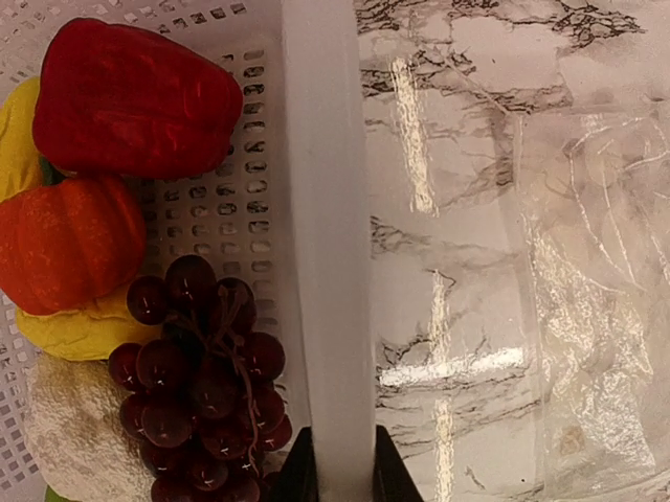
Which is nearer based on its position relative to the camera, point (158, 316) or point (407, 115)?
point (158, 316)

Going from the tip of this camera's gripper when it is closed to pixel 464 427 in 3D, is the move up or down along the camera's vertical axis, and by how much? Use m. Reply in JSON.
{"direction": "down", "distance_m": 0.043}

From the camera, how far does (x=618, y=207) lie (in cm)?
14.6

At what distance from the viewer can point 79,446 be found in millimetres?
130

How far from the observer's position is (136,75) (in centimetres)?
9.2

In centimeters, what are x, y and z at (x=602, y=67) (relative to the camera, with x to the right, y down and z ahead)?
(13.8, -10.1, 13.3)

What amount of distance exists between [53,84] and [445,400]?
22.3 centimetres

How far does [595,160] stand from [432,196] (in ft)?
0.297

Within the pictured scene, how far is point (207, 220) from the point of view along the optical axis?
15.2cm

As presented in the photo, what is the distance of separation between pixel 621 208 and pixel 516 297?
0.255 ft

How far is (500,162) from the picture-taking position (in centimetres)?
15.1

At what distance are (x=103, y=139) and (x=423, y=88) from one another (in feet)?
0.444

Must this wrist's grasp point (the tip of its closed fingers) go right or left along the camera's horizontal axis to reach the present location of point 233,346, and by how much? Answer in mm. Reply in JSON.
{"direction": "left", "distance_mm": 41}

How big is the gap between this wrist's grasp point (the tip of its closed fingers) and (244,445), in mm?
53

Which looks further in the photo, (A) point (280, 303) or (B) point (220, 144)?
(A) point (280, 303)

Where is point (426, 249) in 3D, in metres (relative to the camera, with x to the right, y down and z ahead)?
(0.040, -0.004, 0.162)

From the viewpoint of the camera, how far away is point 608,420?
6.55 inches

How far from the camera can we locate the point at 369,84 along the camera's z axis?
151 mm

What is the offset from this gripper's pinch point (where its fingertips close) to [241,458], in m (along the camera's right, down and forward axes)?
(-0.042, 0.028, 0.031)

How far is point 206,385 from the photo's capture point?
11.6 cm

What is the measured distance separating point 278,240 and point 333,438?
0.314 ft

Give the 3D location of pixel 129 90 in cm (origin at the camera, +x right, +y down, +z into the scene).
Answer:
(-6.9, -5.5, 9.2)

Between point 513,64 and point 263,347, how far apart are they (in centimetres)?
17.2

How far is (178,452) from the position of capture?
113 mm

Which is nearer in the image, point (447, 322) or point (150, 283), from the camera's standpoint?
point (150, 283)
